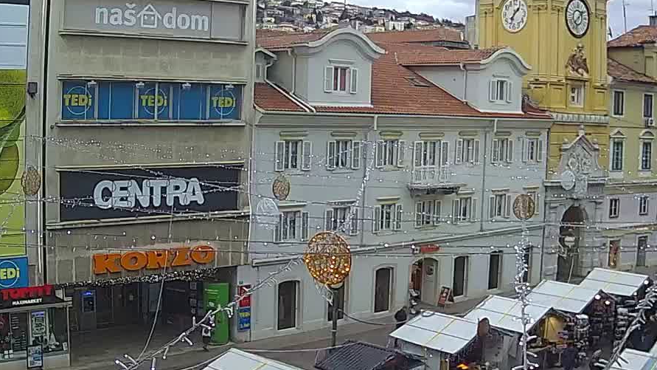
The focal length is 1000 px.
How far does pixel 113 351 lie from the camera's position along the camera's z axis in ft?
107

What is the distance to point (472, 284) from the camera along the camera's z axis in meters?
43.5

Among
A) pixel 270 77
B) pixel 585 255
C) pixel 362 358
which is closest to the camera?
pixel 362 358

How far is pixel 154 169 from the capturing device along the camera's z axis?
3212cm

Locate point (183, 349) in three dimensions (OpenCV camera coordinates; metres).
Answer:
(-4.76, 5.42, 32.84)

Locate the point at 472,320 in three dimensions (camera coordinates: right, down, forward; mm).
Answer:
(4179, 3924, 29113)

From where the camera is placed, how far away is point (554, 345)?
32.5 meters

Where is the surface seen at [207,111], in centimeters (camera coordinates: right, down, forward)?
(-401, -242, 3318)

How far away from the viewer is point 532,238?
153 feet

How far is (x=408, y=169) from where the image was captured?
39.8m

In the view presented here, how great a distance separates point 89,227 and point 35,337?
369cm

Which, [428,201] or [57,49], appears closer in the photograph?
[57,49]

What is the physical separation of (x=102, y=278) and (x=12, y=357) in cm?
354

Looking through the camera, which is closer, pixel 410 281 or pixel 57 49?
pixel 57 49

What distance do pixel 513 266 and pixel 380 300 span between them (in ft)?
28.0

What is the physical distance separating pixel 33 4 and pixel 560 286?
1904 cm

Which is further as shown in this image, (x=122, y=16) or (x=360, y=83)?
(x=360, y=83)

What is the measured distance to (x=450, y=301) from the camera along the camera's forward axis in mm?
41919

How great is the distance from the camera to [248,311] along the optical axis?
3453 centimetres

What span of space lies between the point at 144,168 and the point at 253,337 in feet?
23.9

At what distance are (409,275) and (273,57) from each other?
10394 millimetres

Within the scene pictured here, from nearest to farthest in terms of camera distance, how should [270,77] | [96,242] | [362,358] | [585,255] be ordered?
[362,358] < [96,242] < [270,77] < [585,255]

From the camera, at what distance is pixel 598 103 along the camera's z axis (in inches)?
1913
